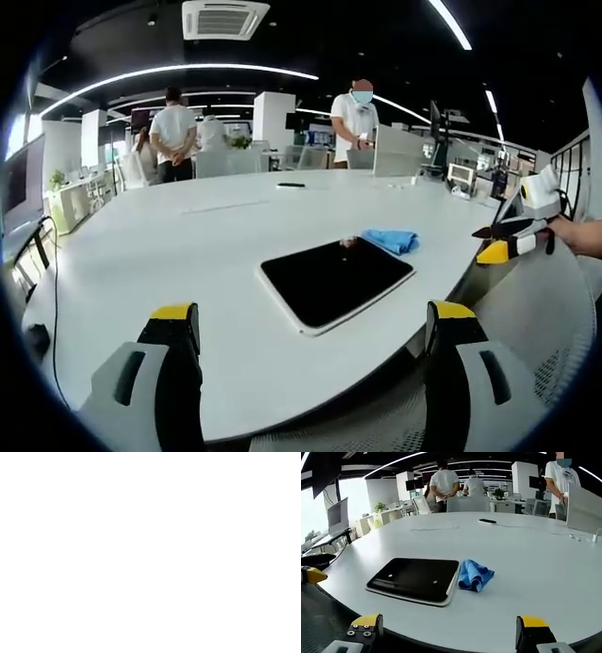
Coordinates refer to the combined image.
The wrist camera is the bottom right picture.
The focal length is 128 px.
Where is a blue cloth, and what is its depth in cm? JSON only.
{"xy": [475, 575], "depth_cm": 24.0}
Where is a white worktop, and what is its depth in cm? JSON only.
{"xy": [545, 576], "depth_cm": 24.8}
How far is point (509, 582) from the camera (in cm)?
25.7
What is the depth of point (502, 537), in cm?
49.7
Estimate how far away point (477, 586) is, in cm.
24.2
